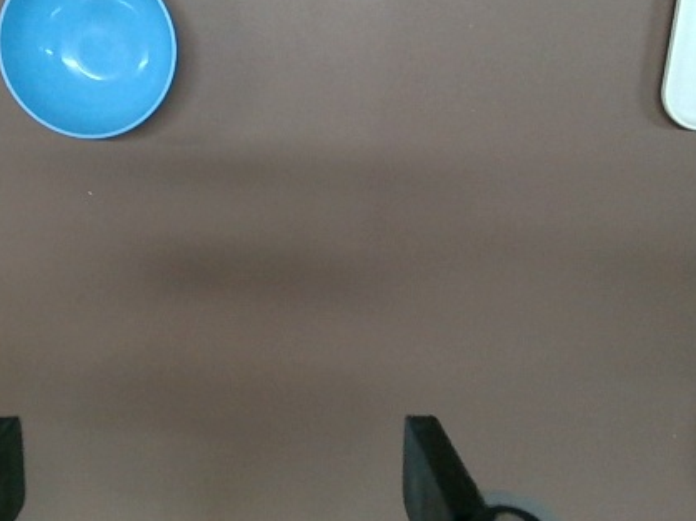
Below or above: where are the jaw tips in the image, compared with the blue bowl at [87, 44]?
below
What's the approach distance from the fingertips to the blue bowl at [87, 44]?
14.6 in
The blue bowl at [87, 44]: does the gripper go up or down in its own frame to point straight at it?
up
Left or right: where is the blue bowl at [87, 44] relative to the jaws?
left
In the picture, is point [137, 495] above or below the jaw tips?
below
